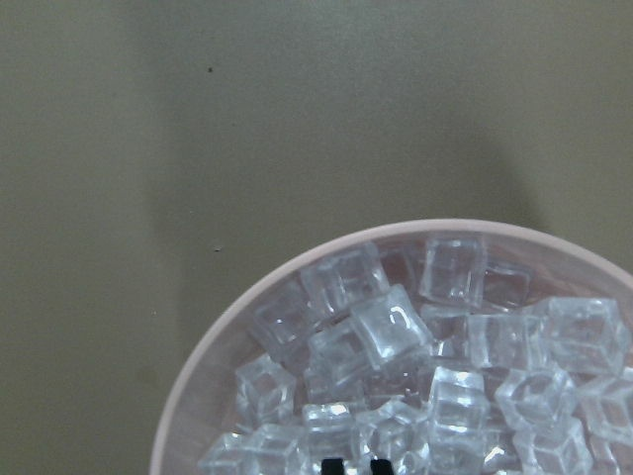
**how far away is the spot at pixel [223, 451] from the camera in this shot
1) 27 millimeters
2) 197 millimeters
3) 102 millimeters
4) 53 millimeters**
2

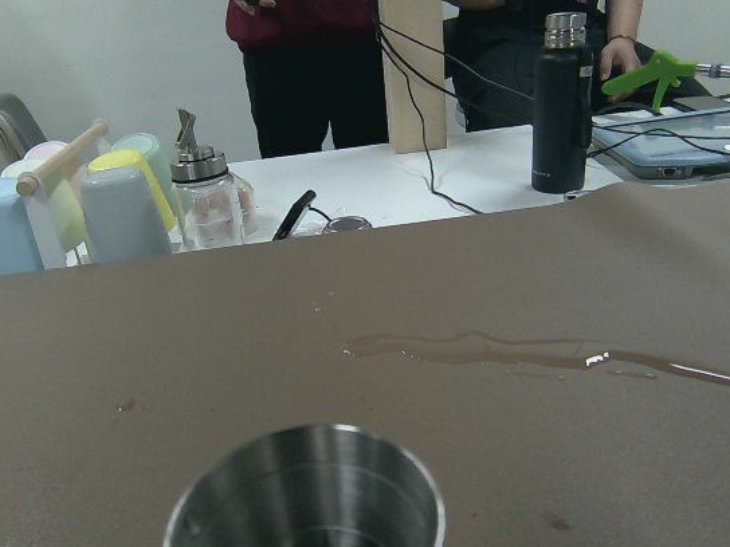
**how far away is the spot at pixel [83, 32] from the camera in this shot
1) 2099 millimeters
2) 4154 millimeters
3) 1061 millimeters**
1

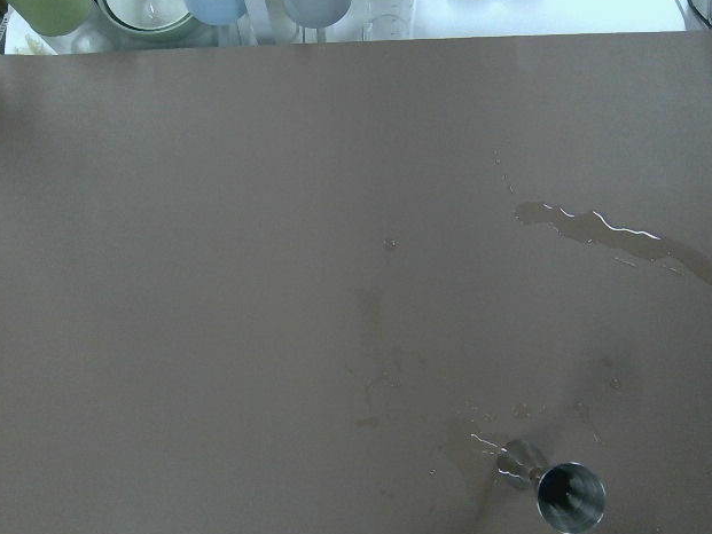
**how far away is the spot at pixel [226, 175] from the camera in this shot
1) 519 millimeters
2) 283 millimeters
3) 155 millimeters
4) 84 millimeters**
1

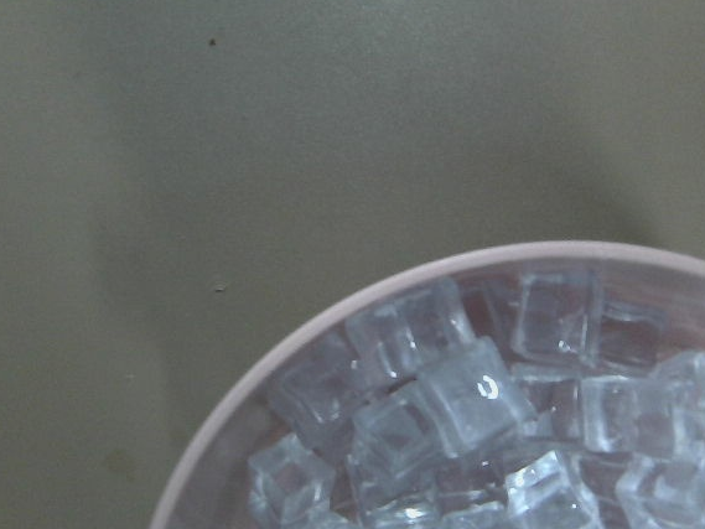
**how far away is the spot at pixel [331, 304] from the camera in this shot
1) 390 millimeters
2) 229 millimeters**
2

